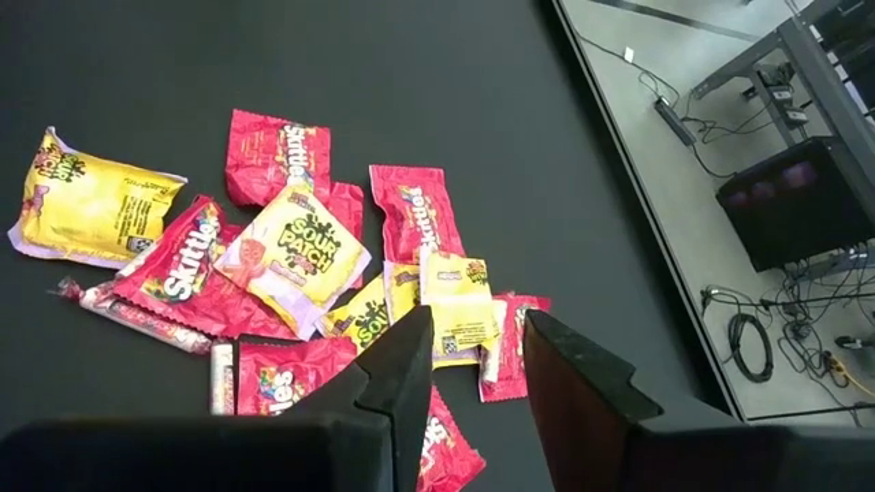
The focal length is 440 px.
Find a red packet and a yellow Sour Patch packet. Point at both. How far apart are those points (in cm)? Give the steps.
Red packet: pixel (408, 189), depth ≈ 36.3 cm
Yellow Sour Patch packet: pixel (454, 280), depth ≈ 33.7 cm
Gap across the image ≈ 8.2 cm
Depth gap = 36.3 - 33.7 = 2.6 cm
Straight-line distance = sqrt(gap across the image^2 + depth gap^2) = sqrt(8.2^2 + 2.6^2) = 8.6 cm
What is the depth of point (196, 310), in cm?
25.8
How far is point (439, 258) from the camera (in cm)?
33.7
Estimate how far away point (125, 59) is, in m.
0.306
